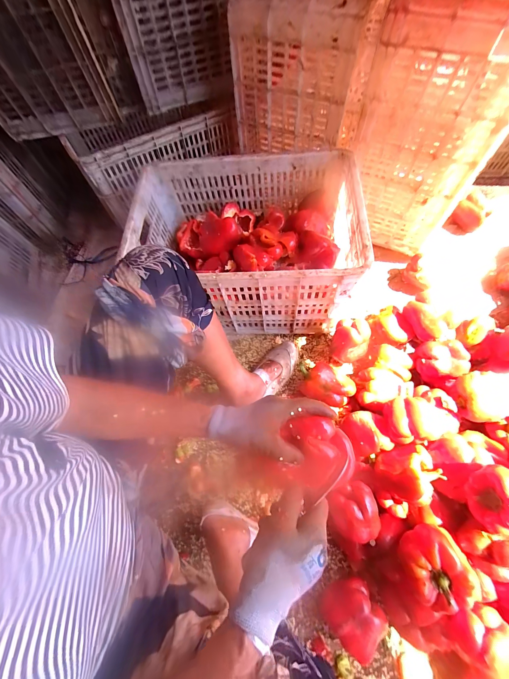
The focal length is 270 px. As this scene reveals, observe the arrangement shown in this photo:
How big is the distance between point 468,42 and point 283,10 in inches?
13.86

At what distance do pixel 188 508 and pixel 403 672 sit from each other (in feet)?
1.701

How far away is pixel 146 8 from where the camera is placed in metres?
0.567

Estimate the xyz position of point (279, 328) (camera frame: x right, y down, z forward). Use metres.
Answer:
(0.071, -0.030, 0.764)

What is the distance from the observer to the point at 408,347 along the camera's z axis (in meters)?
0.748

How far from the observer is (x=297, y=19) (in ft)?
1.709

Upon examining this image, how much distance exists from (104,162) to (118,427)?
29.95 inches

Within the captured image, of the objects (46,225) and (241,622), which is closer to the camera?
(241,622)

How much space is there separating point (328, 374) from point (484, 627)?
0.479 meters

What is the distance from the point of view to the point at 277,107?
649mm

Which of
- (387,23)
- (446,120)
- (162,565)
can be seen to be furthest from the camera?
(446,120)

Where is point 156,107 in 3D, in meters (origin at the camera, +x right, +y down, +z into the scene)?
(-0.274, -0.651, 0.747)

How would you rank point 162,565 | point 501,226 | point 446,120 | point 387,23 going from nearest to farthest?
point 162,565 → point 387,23 → point 446,120 → point 501,226

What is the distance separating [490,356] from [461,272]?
25.1 centimetres

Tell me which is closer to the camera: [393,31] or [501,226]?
[393,31]

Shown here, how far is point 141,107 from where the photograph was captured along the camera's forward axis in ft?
2.545

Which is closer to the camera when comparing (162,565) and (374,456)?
(162,565)

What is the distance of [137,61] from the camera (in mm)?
668

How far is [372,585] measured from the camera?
550 mm

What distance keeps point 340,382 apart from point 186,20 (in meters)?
0.908

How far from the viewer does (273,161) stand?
0.646 meters

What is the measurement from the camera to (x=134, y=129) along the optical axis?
85.7 cm

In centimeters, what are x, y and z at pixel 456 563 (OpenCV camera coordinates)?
(32.3, 35.8, 42.4)
